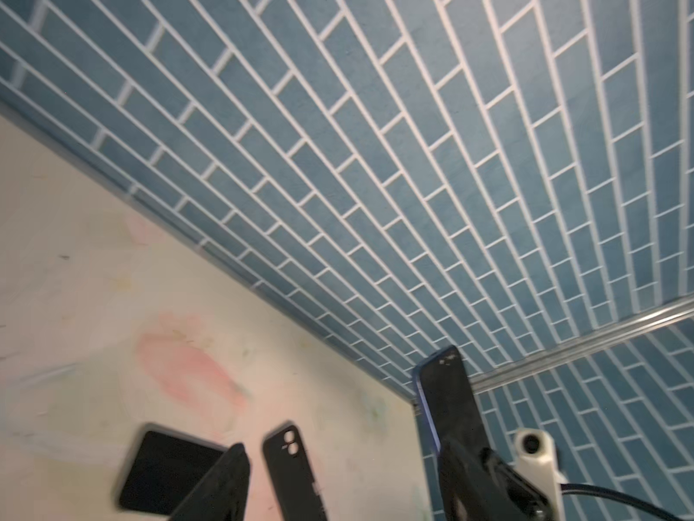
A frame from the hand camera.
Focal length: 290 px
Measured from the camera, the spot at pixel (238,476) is 3.0 inches away.
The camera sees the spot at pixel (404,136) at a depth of 16.7 inches.
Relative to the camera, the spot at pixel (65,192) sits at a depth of 14.2 inches.
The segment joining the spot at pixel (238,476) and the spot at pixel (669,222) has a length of 29.4 inches.
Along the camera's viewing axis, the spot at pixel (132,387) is 12.2 inches out.
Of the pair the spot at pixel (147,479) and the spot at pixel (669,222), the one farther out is the spot at pixel (669,222).
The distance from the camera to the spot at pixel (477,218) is 20.1 inches.
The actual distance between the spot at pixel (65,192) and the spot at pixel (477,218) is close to 23.3 inches.
